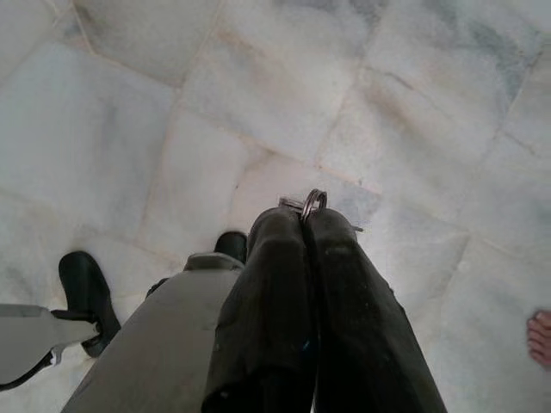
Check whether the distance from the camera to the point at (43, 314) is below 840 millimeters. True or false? true
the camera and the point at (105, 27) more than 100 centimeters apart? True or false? false
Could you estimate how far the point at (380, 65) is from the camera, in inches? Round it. about 25 inches
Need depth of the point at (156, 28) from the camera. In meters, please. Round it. about 0.62 meters
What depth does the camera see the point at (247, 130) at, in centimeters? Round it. about 63 centimeters
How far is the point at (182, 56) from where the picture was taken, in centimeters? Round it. about 62 centimeters
